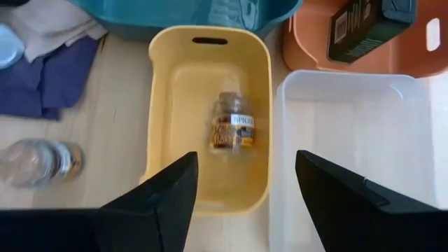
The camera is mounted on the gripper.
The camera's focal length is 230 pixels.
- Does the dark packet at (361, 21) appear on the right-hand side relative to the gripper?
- Yep
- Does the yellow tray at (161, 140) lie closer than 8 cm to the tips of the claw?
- Nope
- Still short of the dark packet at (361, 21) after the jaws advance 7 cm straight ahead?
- Yep
